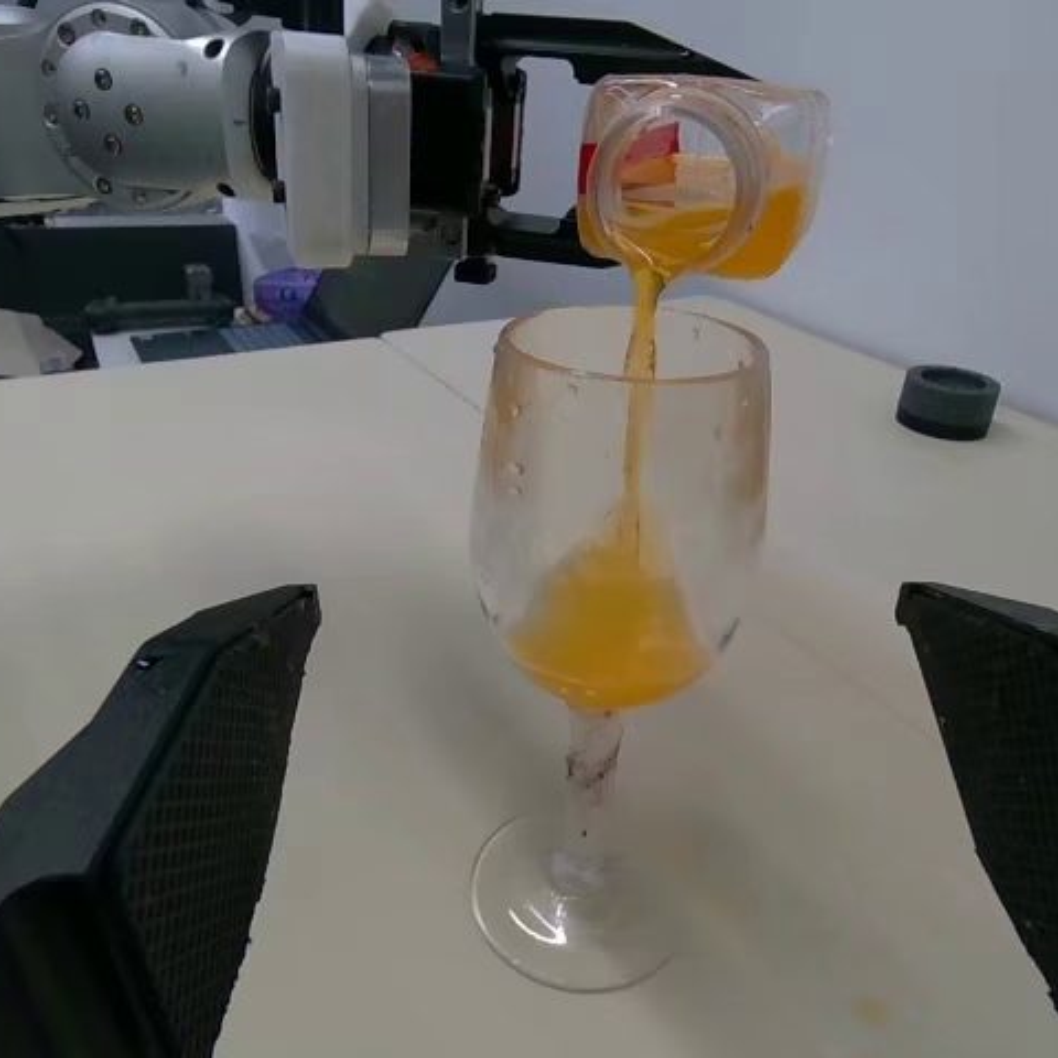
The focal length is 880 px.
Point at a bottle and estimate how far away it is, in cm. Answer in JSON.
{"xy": [721, 214], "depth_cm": 18.1}
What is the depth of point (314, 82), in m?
0.215
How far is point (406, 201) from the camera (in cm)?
23.5
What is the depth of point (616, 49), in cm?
22.7
